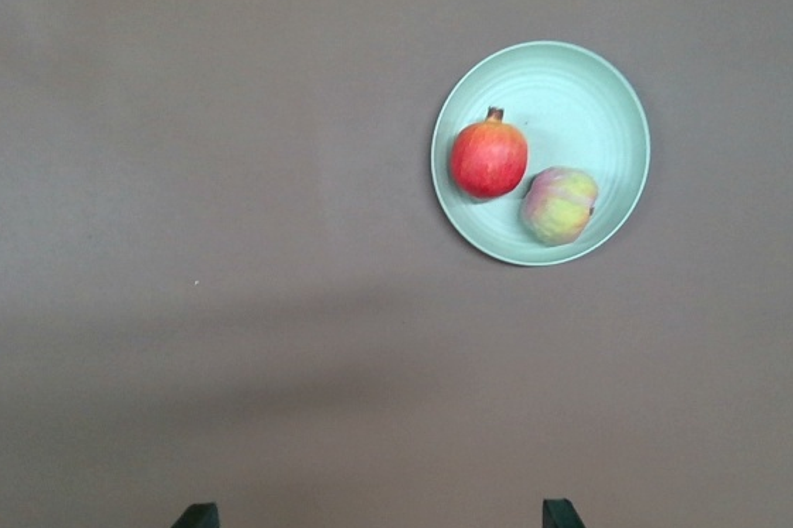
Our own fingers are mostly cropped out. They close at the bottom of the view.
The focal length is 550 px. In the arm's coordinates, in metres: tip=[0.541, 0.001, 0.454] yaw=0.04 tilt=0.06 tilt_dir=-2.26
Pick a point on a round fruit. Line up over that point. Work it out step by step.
Round fruit: at (488, 164)
Spot straight below the gripper: (420, 299)
Offset right in the picture ~ 0.068 m
Offset up in the picture ~ 0.139 m
Picture right, in the arm's axes = (cos(yaw), sin(yaw)) = (cos(0.04), sin(0.04)) = (0.999, 0.040)
Picture up, in the arm's axes = (-sin(yaw), cos(yaw)) = (-0.040, 0.999)
Move = offset right * picture right + offset up * picture up = 0.068 * (0.999, 0.040) + 0.139 * (-0.040, 0.999) = (0.062, 0.142) m
Target = tip + move = (0.541, 0.001) + (0.062, 0.142) = (0.603, 0.143) m
Length of the move = sqrt(0.062**2 + 0.142**2) = 0.155 m
Lined up before moving (within 0.02 m)? 0.155 >= 0.02, so no
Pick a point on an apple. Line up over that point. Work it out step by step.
Apple: at (557, 206)
Spot straight below the gripper: (420, 299)
Offset right in the picture ~ 0.135 m
Offset up in the picture ~ 0.100 m
Picture right, in the arm's axes = (cos(yaw), sin(yaw)) = (cos(0.04), sin(0.04)) = (0.999, 0.040)
Picture up, in the arm's axes = (-sin(yaw), cos(yaw)) = (-0.040, 0.999)
Move = offset right * picture right + offset up * picture up = 0.135 * (0.999, 0.040) + 0.100 * (-0.040, 0.999) = (0.131, 0.105) m
Target = tip + move = (0.541, 0.001) + (0.131, 0.105) = (0.672, 0.106) m
Length of the move = sqrt(0.131**2 + 0.105**2) = 0.168 m
Lined up before moving (within 0.02 m)? 0.168 >= 0.02, so no
